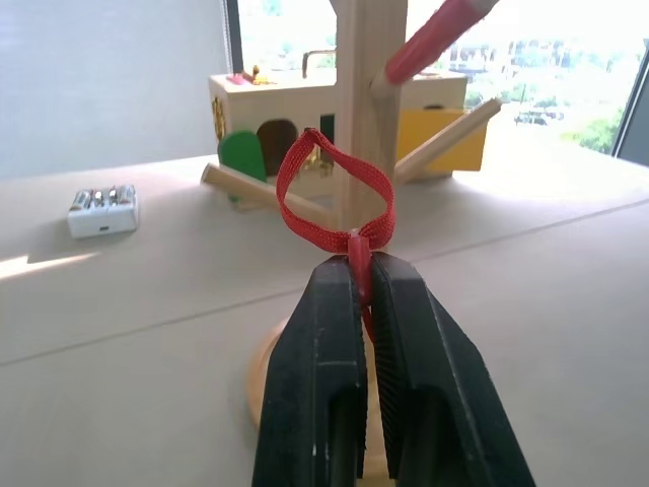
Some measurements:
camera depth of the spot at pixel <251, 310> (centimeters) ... 30.0
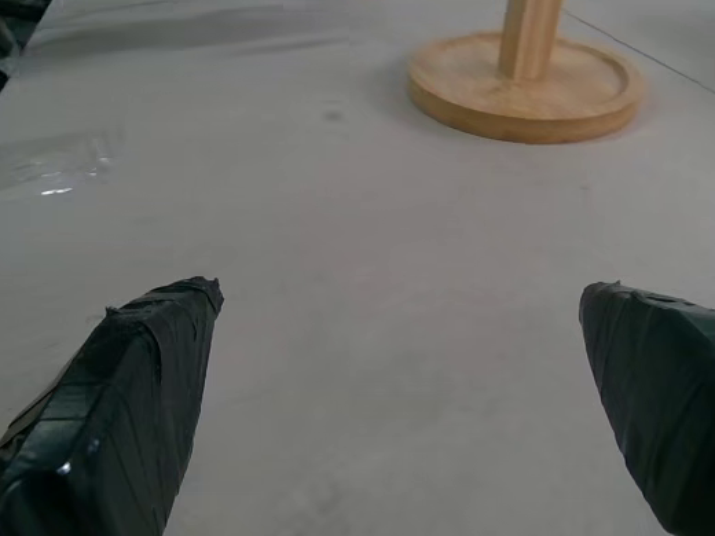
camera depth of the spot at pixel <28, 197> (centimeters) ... 23.1
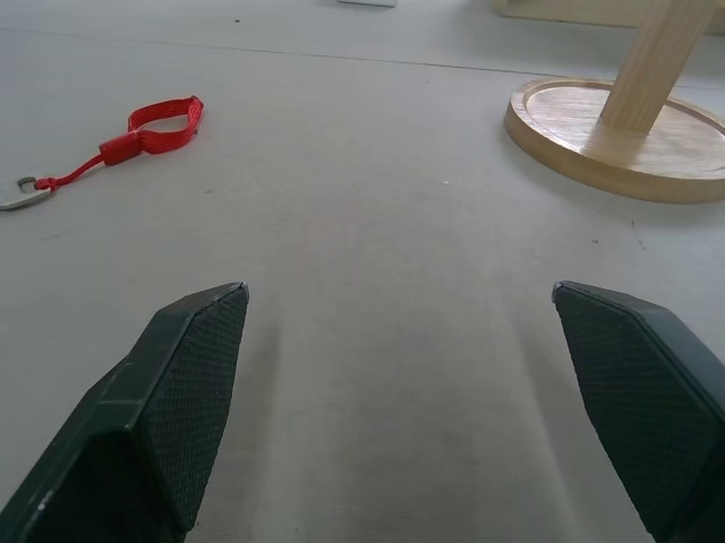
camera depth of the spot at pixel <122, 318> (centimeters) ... 12.7
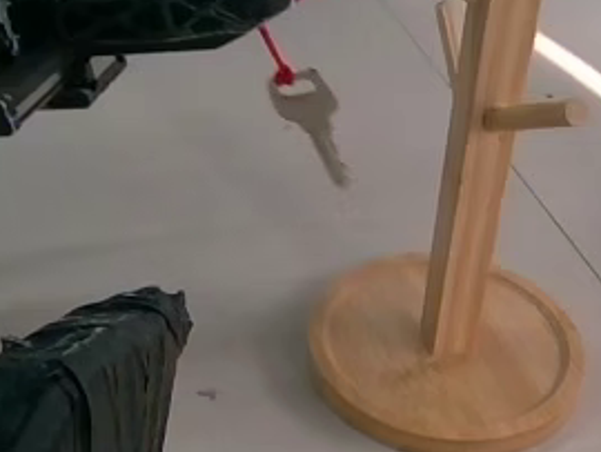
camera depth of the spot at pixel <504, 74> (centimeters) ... 31.5
